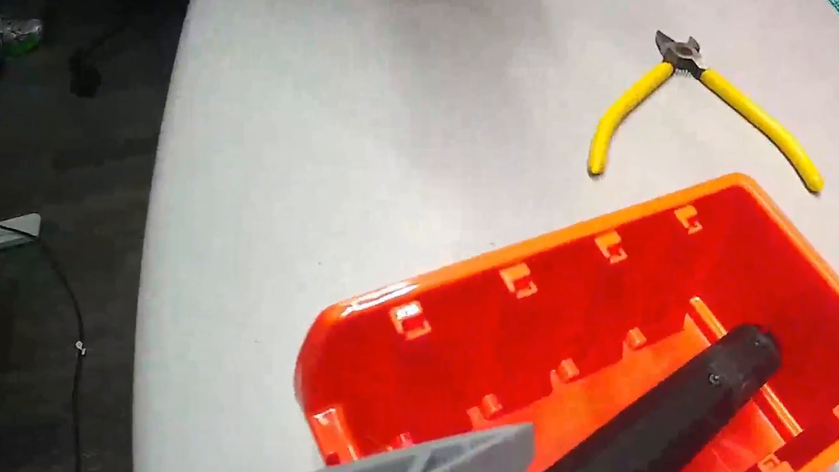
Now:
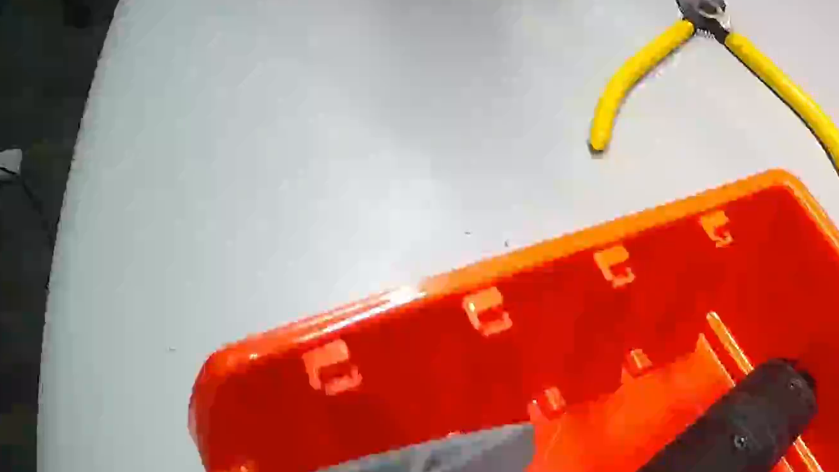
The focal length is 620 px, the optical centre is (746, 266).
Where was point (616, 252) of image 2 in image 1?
[611, 237]
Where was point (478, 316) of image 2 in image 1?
[512, 283]
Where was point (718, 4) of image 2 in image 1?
[693, 46]
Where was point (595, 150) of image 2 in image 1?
[593, 173]
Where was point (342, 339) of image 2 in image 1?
[415, 298]
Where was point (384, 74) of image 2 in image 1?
[415, 121]
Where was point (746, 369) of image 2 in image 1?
[720, 333]
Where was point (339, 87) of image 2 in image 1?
[378, 132]
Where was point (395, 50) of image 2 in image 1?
[422, 100]
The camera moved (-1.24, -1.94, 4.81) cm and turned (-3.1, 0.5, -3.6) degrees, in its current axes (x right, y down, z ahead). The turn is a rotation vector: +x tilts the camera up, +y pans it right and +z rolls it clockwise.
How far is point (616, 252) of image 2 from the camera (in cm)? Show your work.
Match in image 1: (611, 237)
Lens distortion: small
Without the rotation = (611, 237) rotated by (3.1, -0.5, 3.6) degrees = (608, 195)
Parallax in y = 195 - 252 = -57 px
Pixels from centre = 195 - 266 = -71 px
Depth = (focal length × move down - pixels from centre × move ahead) / parallax = (620 × (-1.94) - (-71) × 4.81) / (-57) = (-1202.8 - (-341.51)) / (-57) = -861.29 / (-57) = 15.1 cm
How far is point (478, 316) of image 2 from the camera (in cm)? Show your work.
Match in image 1: (512, 283)
Lens distortion: small
Without the rotation = (512, 283) rotated by (3.1, -0.5, 3.6) degrees = (506, 235)
Parallax in y = 235 - 316 = -81 px
Pixels from centre = 235 - 266 = -31 px
Depth = (focal length × move down - pixels from centre × move ahead) / parallax = (620 × (-1.94) - (-31) × 4.81) / (-81) = (-1202.8 - (-149.11)) / (-81) = -1053.69 / (-81) = 13.0 cm
